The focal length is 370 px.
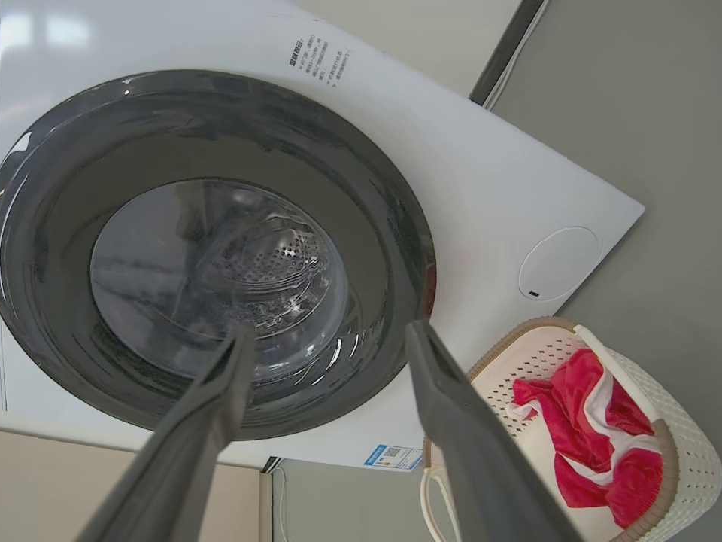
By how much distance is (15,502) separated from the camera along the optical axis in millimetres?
1158

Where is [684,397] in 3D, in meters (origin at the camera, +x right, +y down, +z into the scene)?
(0.351, 0.138, 0.416)

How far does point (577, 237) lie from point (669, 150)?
0.170 meters

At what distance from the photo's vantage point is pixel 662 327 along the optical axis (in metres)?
0.462

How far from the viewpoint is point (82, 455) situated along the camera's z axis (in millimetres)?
1365

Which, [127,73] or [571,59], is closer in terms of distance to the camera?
[127,73]

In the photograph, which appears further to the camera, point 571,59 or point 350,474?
point 350,474

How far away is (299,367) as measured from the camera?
1.746 feet

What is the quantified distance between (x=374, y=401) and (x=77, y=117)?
0.529 meters

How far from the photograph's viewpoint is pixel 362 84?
369mm

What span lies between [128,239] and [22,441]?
1.585 m

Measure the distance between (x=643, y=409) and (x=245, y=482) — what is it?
1634 mm

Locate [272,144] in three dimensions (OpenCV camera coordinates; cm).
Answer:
(-8.3, -11.8, 35.1)

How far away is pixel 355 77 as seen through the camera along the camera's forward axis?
14.36 inches

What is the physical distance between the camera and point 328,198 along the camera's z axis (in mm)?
393

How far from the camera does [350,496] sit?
969mm

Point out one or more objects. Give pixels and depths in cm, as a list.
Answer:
- basket (690, 451): 30.4 cm

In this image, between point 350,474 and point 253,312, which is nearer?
point 253,312
